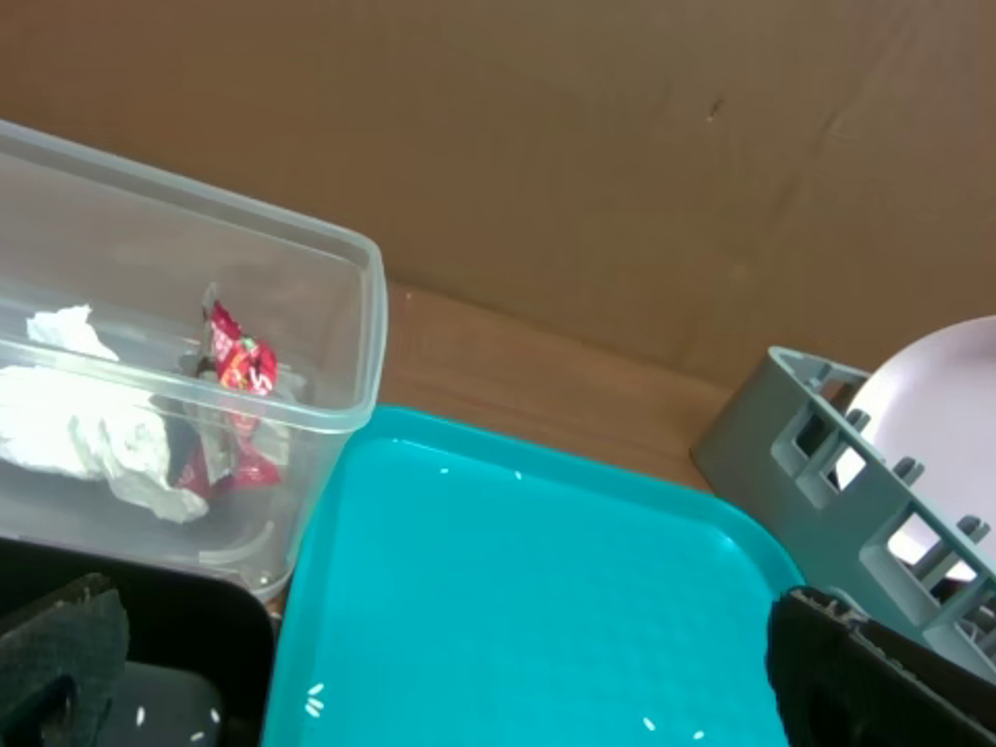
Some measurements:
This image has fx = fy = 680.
Depth estimate for the white tissue, please. Roughly is fine. Tell me briefly.
Seen from the camera, the white tissue lies at a depth of 28 cm.
I need to center on the white tissue. Shift left or right? Tell me briefly.
Measured against the claw, the white tissue lies left.
